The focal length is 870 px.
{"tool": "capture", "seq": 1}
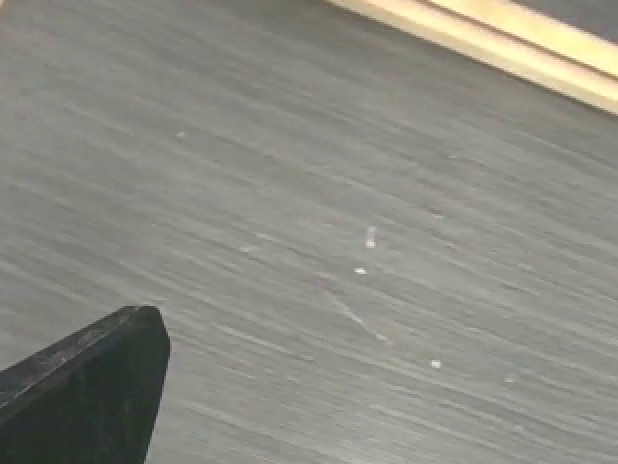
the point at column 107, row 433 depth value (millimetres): 128
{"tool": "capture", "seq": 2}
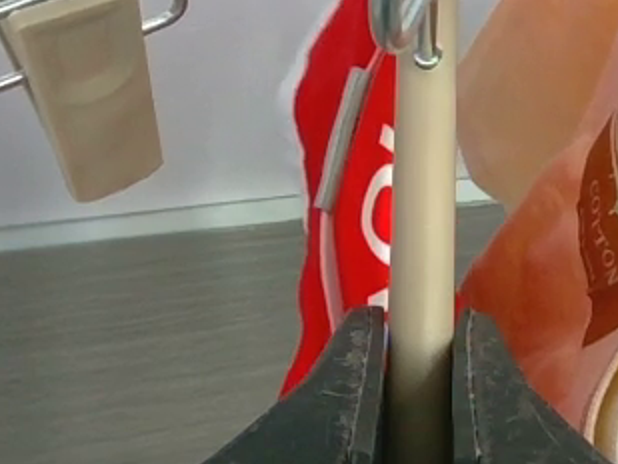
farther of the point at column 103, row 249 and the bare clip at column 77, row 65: point at column 103, row 249
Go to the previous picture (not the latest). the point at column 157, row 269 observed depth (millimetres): 394
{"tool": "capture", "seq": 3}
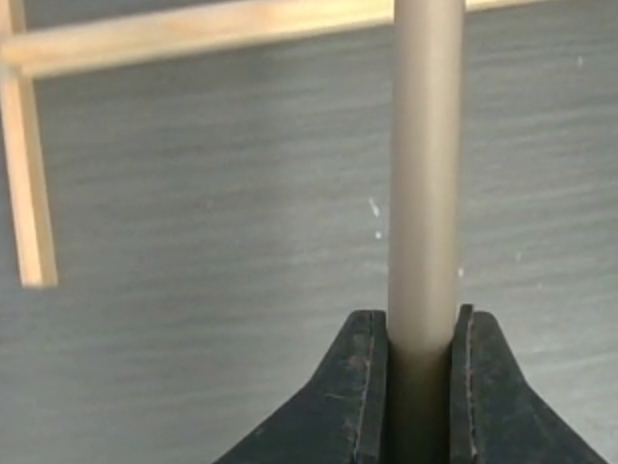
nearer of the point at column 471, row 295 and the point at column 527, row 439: point at column 527, row 439
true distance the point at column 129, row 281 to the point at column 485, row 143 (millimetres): 235
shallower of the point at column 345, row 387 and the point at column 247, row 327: point at column 345, row 387
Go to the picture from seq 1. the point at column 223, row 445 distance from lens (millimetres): 373
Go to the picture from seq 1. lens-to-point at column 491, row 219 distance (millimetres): 428
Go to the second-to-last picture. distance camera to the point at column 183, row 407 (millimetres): 605
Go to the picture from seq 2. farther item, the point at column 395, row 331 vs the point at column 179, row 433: point at column 179, row 433
